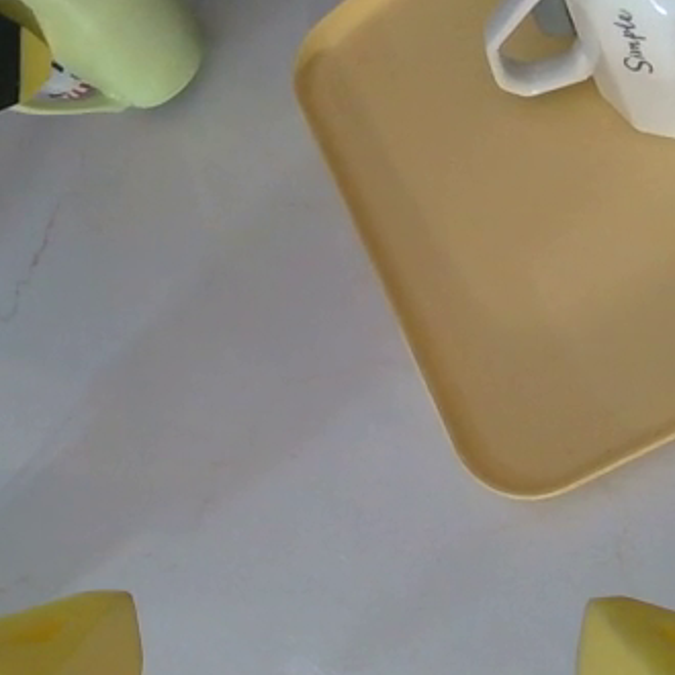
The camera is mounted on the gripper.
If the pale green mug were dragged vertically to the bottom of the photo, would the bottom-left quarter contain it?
yes

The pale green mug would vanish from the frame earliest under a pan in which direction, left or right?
right

